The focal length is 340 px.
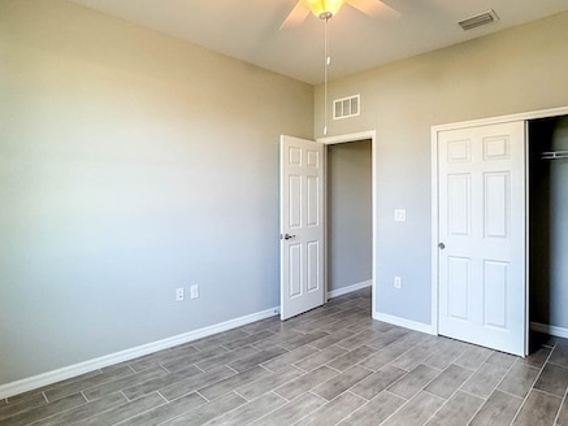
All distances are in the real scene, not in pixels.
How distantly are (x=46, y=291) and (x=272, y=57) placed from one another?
117 inches

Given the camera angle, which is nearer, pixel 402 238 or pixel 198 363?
pixel 198 363

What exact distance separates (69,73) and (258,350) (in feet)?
9.26

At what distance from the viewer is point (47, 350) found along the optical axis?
2.75 metres

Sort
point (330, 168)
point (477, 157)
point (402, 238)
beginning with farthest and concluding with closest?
point (330, 168)
point (402, 238)
point (477, 157)

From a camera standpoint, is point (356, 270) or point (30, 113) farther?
point (356, 270)

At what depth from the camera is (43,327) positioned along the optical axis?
272 centimetres

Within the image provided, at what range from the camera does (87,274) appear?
2900mm

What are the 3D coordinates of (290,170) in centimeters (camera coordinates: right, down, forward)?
(9, -52, 405)

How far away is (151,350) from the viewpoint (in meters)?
3.25

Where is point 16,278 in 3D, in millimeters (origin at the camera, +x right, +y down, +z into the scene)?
(-1901, 457, 2597)

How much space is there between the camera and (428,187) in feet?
11.4

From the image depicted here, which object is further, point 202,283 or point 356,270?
point 356,270

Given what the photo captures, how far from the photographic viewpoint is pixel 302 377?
108 inches

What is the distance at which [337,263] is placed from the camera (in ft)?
16.3

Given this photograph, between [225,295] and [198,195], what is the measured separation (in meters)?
1.11

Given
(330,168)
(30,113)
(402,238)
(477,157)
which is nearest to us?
(30,113)

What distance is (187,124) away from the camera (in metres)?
3.39

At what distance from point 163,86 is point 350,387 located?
304 centimetres

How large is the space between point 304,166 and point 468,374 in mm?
2697

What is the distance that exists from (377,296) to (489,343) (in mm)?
1191

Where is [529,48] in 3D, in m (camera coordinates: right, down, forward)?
(2.14, -1.43, 2.77)

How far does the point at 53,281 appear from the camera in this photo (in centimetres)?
275
